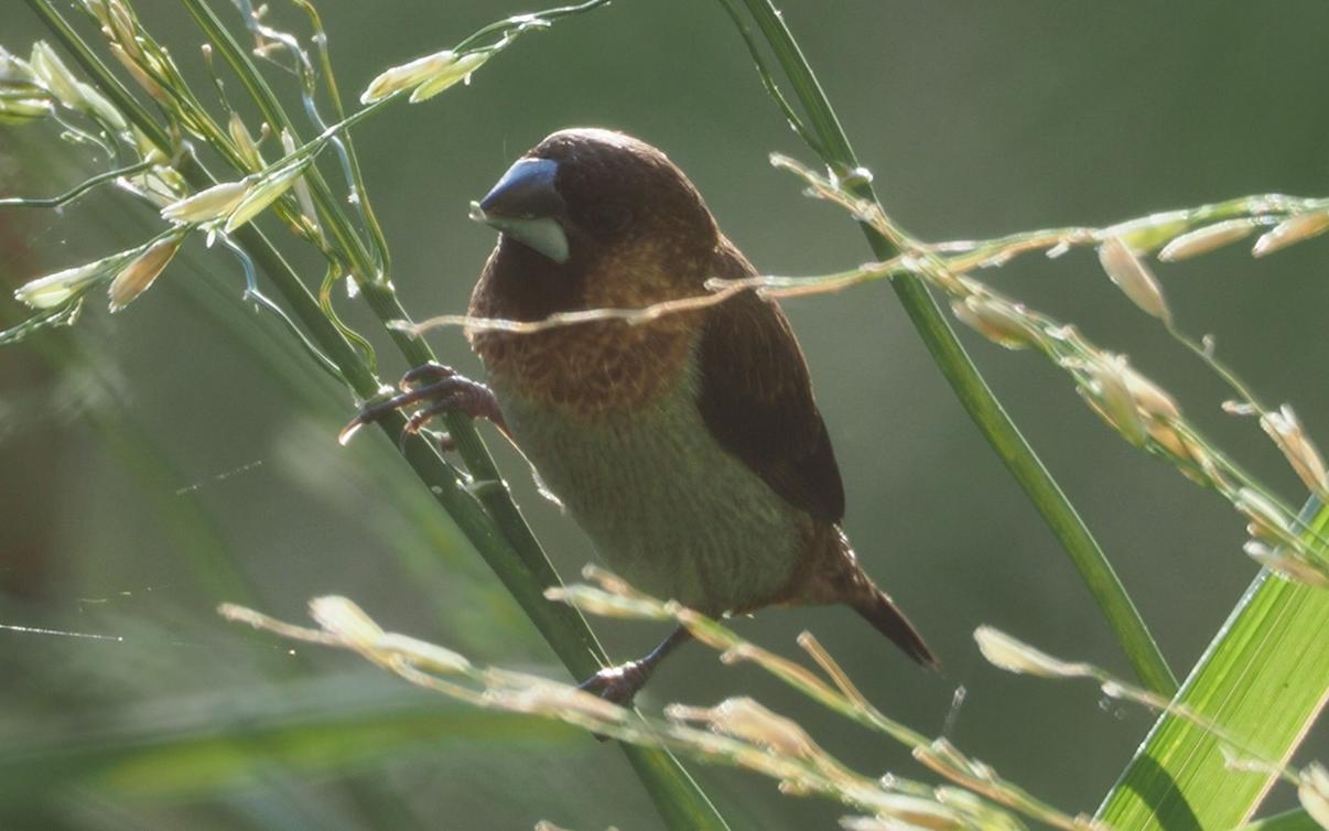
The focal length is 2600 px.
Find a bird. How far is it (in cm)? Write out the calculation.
Pixel: (656, 395)
Edge pixels: (511, 168), (930, 667)
Apparent span = sqrt((930 - 511)**2 + (667 - 168)**2) = 652 px
Real span ~ 9.2 cm
Distance from the camera = focal length * real span / apparent span = 2600 * 9.2 / 652 = 36.7 cm
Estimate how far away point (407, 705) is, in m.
0.291
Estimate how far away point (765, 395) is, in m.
0.387
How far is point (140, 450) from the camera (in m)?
0.308
